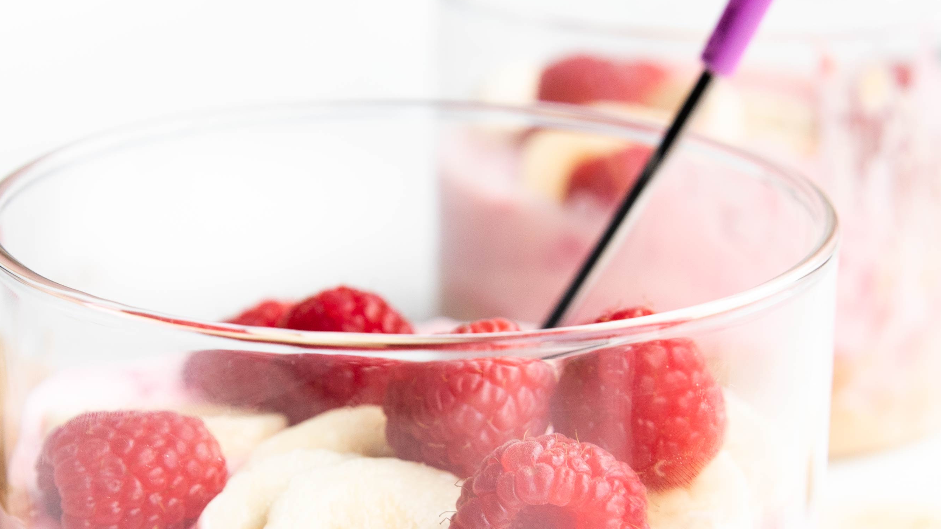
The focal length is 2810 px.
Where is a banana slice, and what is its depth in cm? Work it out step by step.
Pixel: (366, 520)
Edges: (214, 501), (447, 525)
Size in the image = √((447 - 214)² + (525 - 501)²) = 234 px
True size ≈ 2.5 cm
Distance = focal length × true size / size in the image = 2810 × 2.5 / 234 = 30.0 cm
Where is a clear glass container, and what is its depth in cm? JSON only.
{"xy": [400, 518], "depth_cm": 29.4}
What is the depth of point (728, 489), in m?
0.30
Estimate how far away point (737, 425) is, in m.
0.30
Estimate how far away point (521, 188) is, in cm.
41.7
